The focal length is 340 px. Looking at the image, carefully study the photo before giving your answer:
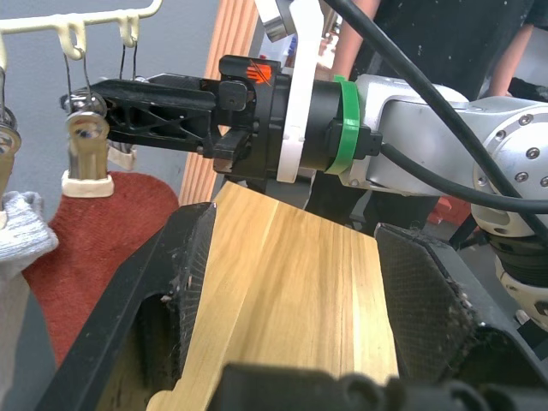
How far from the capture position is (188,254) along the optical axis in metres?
0.070

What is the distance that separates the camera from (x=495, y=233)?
0.186 meters

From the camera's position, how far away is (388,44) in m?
0.118

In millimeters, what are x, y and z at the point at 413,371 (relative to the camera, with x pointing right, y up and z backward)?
(32, -38, -77)

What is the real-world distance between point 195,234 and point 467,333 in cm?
5.8

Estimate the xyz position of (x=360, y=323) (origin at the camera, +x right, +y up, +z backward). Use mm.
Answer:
(103, -137, -399)

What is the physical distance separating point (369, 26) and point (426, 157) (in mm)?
75

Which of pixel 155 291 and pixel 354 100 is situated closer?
pixel 155 291

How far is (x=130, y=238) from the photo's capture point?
14.8cm

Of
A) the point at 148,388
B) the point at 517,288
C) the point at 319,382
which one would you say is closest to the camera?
the point at 319,382

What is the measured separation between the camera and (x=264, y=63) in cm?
14.3

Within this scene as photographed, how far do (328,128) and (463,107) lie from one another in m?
0.069

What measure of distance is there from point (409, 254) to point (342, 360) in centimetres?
31.0

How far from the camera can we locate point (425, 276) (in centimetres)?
7.5

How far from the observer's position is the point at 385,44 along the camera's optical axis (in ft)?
0.386

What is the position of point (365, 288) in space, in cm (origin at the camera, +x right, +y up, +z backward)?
(12.2, -10.9, -45.2)

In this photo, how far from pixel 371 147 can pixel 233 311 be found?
28.5 centimetres

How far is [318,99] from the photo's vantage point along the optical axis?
0.488 feet

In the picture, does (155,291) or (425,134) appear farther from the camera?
(425,134)

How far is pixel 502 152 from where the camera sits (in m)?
0.155

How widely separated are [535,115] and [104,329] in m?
0.183

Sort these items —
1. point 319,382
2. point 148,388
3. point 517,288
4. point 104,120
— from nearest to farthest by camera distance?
point 319,382 → point 148,388 → point 104,120 → point 517,288

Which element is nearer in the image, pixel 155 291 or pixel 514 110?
pixel 155 291
